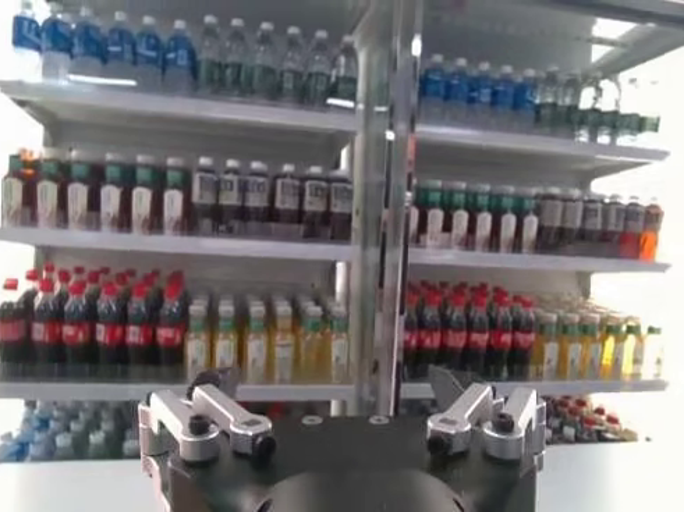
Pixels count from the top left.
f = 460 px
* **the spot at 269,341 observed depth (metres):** 1.154
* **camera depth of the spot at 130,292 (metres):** 1.103
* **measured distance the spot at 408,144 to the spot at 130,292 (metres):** 0.770
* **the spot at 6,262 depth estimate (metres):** 1.339
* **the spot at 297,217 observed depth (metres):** 1.198
